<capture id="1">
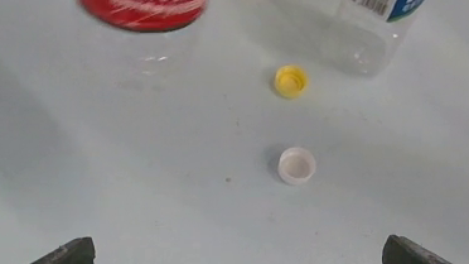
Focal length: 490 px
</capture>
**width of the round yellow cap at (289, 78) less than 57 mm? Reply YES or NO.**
YES

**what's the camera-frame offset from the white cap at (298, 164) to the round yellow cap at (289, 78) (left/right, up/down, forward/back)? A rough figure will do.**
4 mm left, then 83 mm up, then 37 mm forward

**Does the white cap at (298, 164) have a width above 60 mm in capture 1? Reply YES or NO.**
NO

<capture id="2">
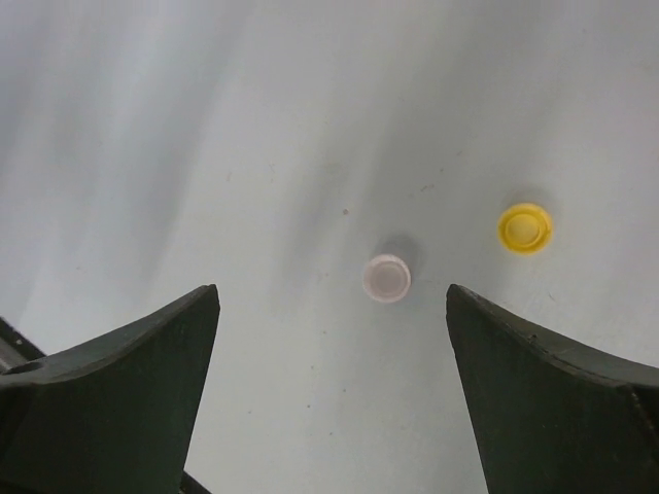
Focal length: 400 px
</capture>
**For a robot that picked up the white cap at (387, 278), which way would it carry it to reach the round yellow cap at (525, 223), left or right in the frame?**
right

